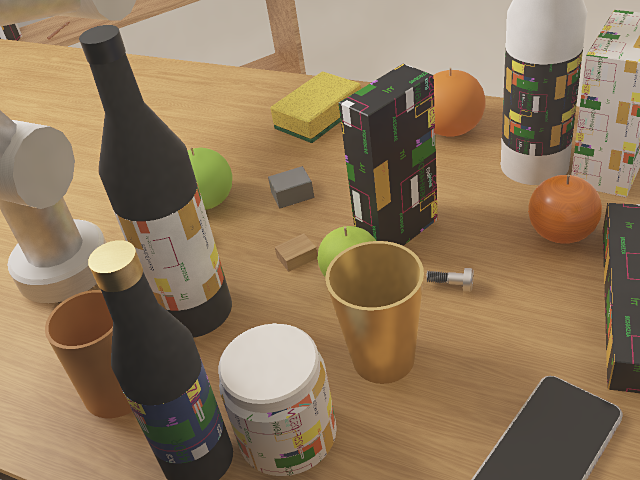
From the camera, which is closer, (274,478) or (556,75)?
(274,478)

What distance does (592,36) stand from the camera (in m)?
2.637

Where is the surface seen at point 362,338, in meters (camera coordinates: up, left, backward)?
(-0.080, -0.035, -0.606)

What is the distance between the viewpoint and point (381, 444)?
23.91 inches

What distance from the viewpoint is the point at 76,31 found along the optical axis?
1.718m

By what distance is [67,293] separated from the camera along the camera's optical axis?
774mm

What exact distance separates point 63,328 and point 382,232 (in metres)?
0.313

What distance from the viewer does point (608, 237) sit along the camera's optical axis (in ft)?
2.295

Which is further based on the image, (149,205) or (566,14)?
(566,14)

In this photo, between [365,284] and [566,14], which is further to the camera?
[566,14]

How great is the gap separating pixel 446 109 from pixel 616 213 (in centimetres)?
23.9

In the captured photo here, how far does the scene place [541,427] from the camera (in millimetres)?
591

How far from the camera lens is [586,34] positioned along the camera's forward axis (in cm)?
265.3

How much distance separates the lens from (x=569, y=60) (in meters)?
0.730

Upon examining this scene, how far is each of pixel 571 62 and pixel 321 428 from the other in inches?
17.11

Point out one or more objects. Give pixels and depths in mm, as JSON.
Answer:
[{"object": "cup", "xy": [383, 327], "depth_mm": 589}, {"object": "block", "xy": [291, 187], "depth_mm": 841}]

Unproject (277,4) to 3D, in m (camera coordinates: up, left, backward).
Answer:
(0.634, 0.114, -1.999)

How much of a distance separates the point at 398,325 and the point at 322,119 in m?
0.417
